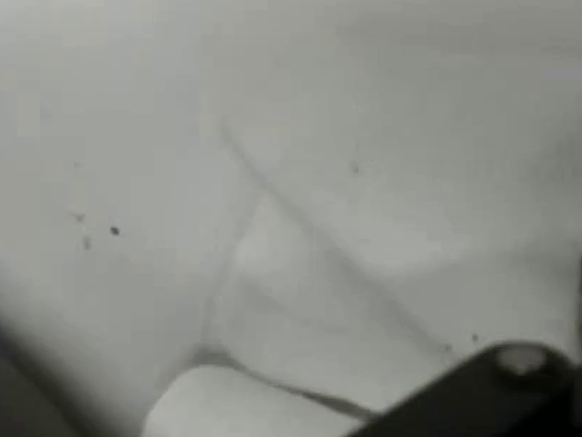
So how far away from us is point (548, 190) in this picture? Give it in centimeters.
19.9 centimeters
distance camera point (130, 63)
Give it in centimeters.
22.8 centimeters
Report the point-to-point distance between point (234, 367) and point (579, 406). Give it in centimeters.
13.9 centimeters
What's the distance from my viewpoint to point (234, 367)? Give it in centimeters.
25.0 centimeters
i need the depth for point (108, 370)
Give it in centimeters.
26.6 centimeters
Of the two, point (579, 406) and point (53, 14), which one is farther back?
point (53, 14)
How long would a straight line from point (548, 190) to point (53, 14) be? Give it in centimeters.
11.0 centimeters
